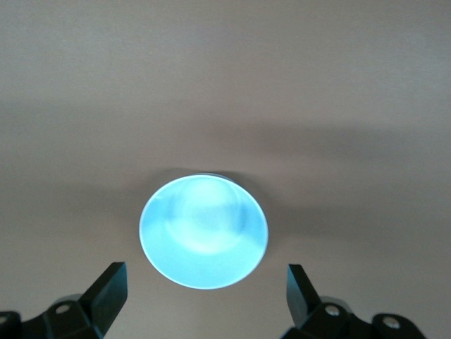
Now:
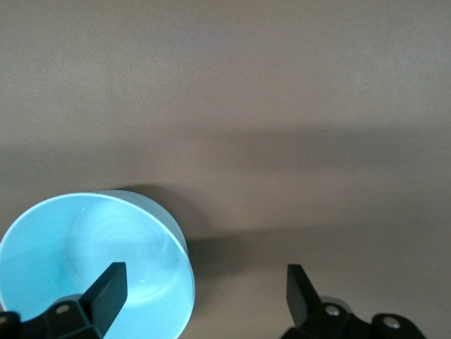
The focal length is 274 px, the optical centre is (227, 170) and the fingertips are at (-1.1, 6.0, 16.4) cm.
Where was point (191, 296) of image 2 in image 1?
[261, 248]
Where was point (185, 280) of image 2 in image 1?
[251, 238]
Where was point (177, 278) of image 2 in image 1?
[242, 237]
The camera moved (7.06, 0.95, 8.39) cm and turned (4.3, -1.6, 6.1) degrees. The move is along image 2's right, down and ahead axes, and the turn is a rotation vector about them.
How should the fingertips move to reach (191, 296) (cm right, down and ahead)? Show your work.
In image 1: (261, 248)
Lens distortion: small
Corrected for the turn = (261, 248) rotated by (-4.3, 1.6, -6.1) degrees = (279, 266)
Shift in x = 279 − 191 = 88 px
Pixels from centre = 279 − 227 = 52 px
Depth = (focal length × move right − pixels from centre × move ahead) ÷ shift = (274 × 7.06 − 52 × 8.39) ÷ 88 = (1934.44 − 436.28) ÷ 88 = 1498.16 ÷ 88 = 17.0 cm
Right of the camera = (x − centre x) × depth ÷ focal length = (191 − 227) × 17.0 ÷ 274 = -2.2 cm
Down from the camera = (y − centre y) × depth ÷ focal length = (296 − 170) × 17.0 ÷ 274 = 7.8 cm
From the fingertips = (right, down, depth) − fingertips = (-2.2, 7.8, 17.0) − (-1.1, 6.0, 16.4) = (-1.1, 1.8, 0.6) cm
Between the fingers? no
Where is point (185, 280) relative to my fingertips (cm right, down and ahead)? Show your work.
In image 1: (251, 238)
Lens distortion: small
Corrected for the turn = (251, 238) rotated by (-4.3, 1.6, -6.1) degrees = (268, 257)
Shift in x = 268 − 185 = 83 px
Pixels from centre = 268 − 227 = 41 px
Depth = (focal length × move right − pixels from centre × move ahead) ÷ shift = (274 × 7.06 − 41 × 8.39) ÷ 83 = (1934.44 − 343.99) ÷ 83 = 1590.45 ÷ 83 = 19.2 cm
Right of the camera = (x − centre x) × depth ÷ focal length = (185 − 227) × 19.2 ÷ 274 = -2.9 cm
Down from the camera = (y − centre y) × depth ÷ focal length = (280 − 170) × 19.2 ÷ 274 = 7.7 cm
From the fingertips = (right, down, depth) − fingertips = (-2.9, 7.7, 19.2) − (-1.1, 6.0, 16.4) = (-1.8, 1.7, 2.8) cm
Between the fingers? no
